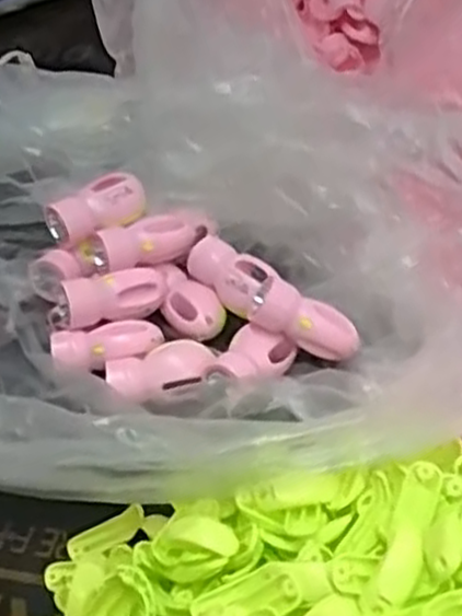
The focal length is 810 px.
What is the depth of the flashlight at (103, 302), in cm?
50.1
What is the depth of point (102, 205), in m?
0.515
